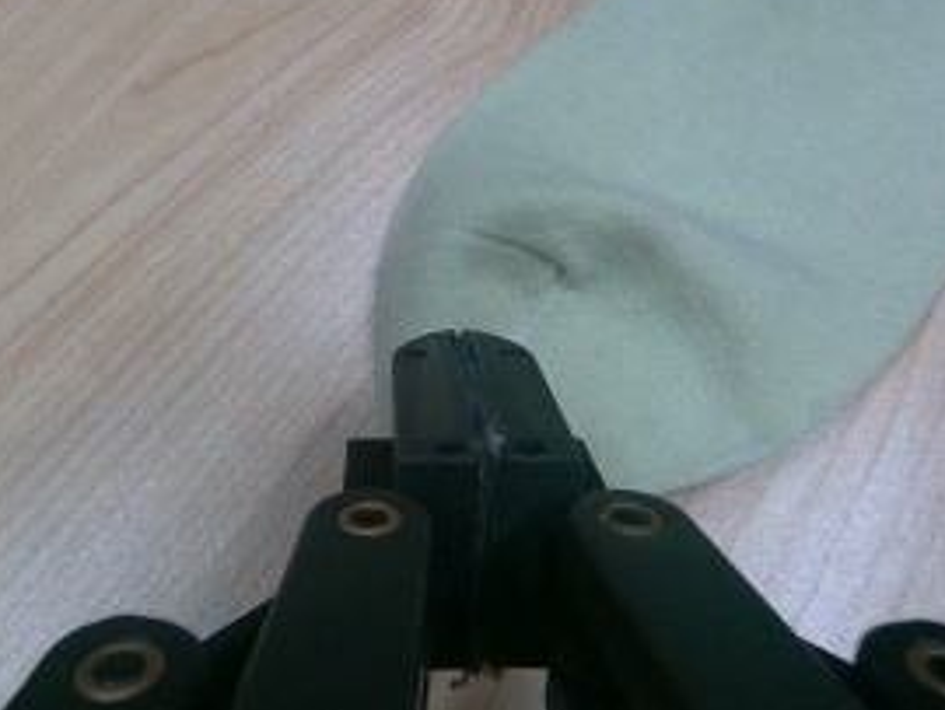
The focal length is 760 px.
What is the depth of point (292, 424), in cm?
11.5
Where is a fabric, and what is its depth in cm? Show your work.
Pixel: (698, 208)
Edge pixels: (566, 25), (934, 299)
Size in the image = sqrt((934 - 566)**2 + (299 - 25)**2) = 459 px
True size ~ 7.9 cm
Distance = focal length * true size / size in the image = 760 * 7.9 / 459 = 13.1 cm
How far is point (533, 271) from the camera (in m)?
0.110
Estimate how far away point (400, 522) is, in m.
0.068
